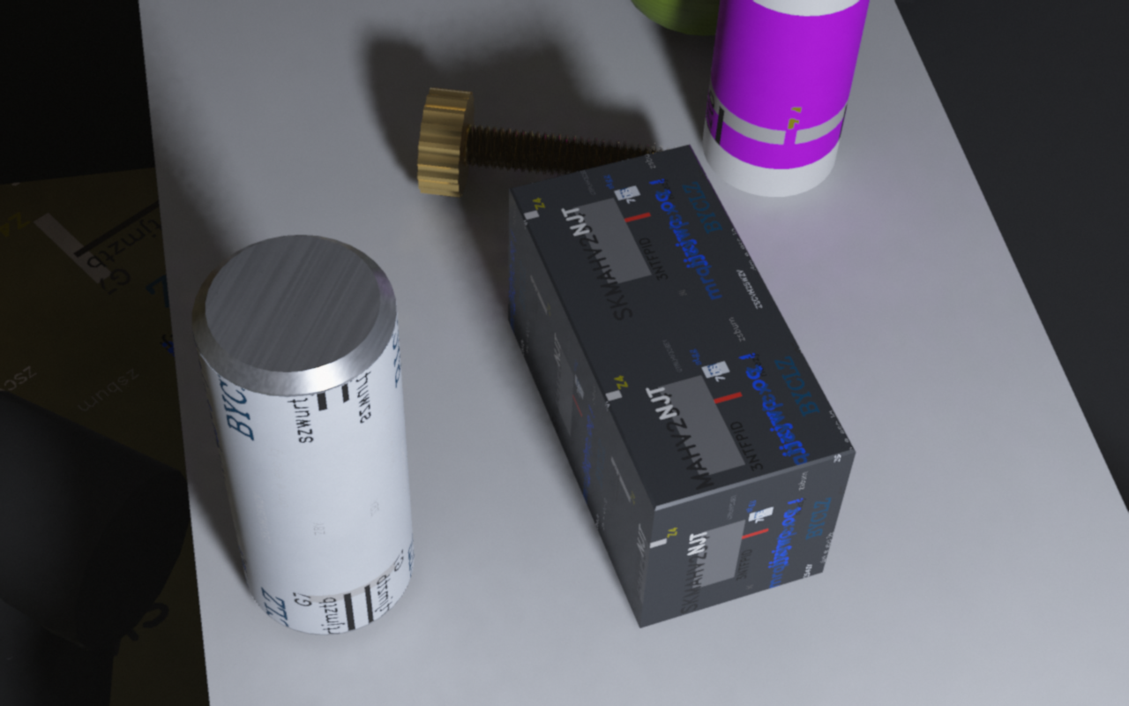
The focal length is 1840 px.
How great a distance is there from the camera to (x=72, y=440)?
0.738 meters

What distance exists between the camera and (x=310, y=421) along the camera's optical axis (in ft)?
1.554

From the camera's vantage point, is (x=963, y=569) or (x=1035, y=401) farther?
(x=1035, y=401)

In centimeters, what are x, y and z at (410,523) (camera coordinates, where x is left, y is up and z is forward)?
(4.7, -5.2, 55.9)

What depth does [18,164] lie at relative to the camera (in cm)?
123.2

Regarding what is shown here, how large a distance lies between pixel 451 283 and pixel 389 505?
0.144 meters

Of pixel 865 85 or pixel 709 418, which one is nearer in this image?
pixel 709 418

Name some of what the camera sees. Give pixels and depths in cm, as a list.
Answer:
- bolt (495, 148): 66.4 cm
- can (310, 428): 47.6 cm

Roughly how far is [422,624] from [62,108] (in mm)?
730

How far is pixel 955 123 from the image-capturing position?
267.1cm

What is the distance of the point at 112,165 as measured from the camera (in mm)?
1249

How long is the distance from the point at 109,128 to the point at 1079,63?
6.204 ft

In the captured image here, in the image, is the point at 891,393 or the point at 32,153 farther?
the point at 32,153

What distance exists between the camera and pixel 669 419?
53.6 centimetres

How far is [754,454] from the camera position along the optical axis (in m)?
0.529

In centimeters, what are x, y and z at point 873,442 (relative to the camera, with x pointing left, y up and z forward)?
(-10.4, -3.0, 61.8)

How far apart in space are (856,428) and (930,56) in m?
2.228

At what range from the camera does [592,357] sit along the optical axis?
549 millimetres
